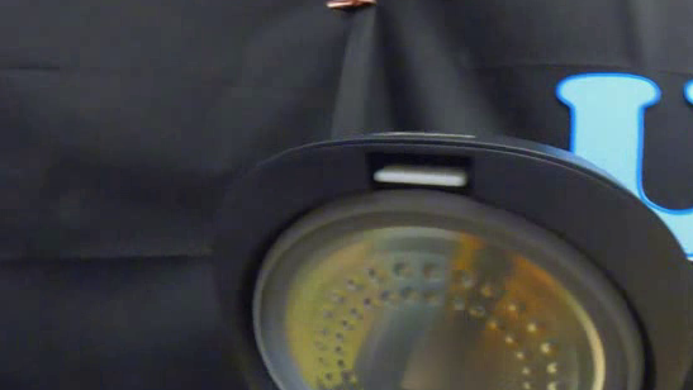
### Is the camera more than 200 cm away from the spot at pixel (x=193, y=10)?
No.

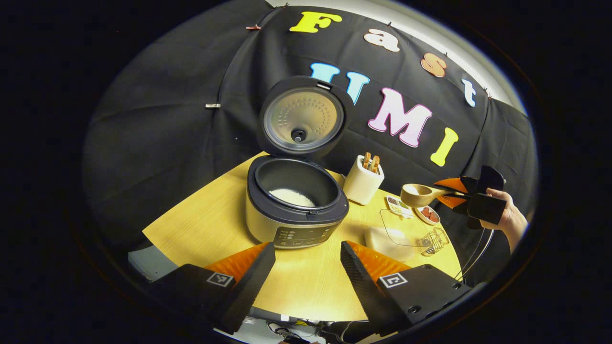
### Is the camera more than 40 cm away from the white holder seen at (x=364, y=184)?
Yes.

